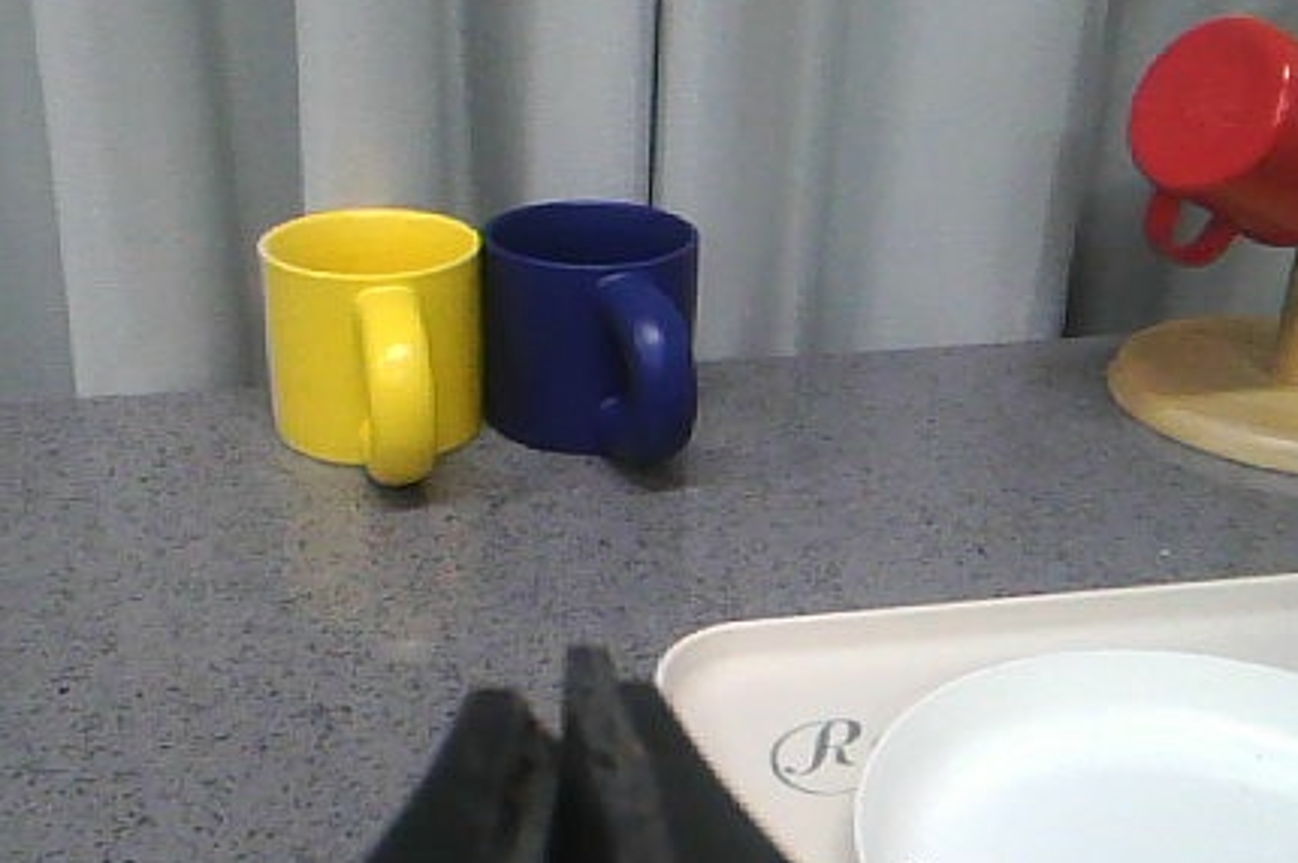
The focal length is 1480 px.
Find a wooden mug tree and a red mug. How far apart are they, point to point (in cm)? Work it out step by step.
Wooden mug tree: at (1293, 393), depth ≈ 62.3 cm
Red mug: at (1260, 128), depth ≈ 51.7 cm
Gap in the image plane ≈ 10.9 cm
Depth gap = 62.3 - 51.7 = 10.6 cm
Total distance = √(gap in the image plane² + depth gap²) = √(10.9² + 10.6²) = 15.2 cm
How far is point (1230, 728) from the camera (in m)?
0.418
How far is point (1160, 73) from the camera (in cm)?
55.2
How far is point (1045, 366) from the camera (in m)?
0.681
